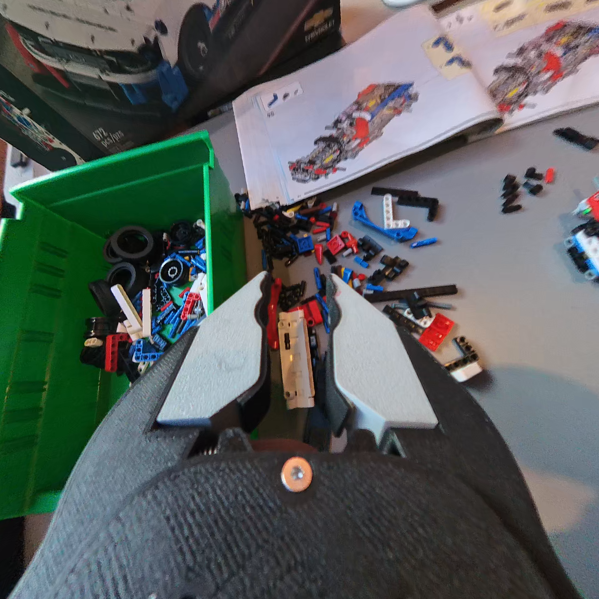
Report the depth value at the green bin at (129, 168). Report lengths in millimeters.
235 mm or so.
camera to point (118, 381) distance pls
Report lengths in millimeters.
It's roughly 282 mm from the lens.
What's the depth to the booklet at (356, 123) in millimeters?
Close to 290 mm.
From the camera's point of view, is point (318, 182) or point (331, 371) farther away?
Point (318, 182) sits farther back.
Identify the one closer to the camera: point (291, 371) or point (472, 33).
The nearer one is point (291, 371).
Tell me the distance between the camera and point (558, 455). Report lengths in millimeters.
192 mm, roughly.
Q: distance between the booklet at (356, 123) and the green bin at (129, 168) in millimeters?
Around 245 mm.
